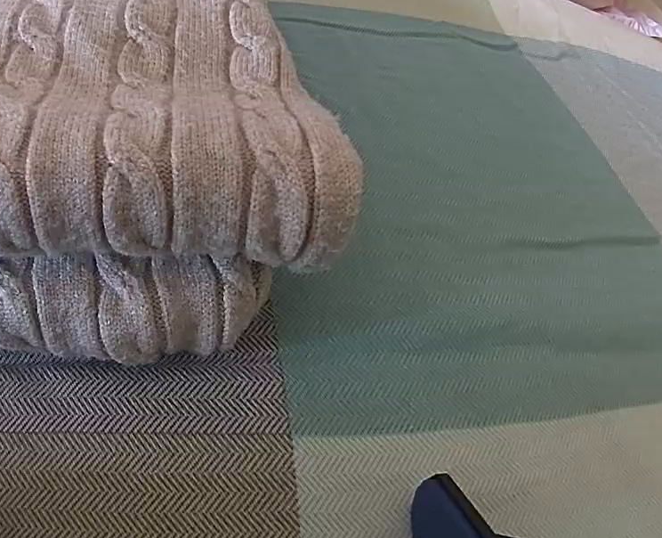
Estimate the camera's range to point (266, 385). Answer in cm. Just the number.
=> 12.8
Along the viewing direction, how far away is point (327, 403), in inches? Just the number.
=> 5.0
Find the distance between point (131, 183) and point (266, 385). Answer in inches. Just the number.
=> 2.4
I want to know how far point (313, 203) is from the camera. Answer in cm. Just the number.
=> 10.0
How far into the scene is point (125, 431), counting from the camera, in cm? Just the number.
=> 11.3
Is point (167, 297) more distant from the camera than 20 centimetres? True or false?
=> False
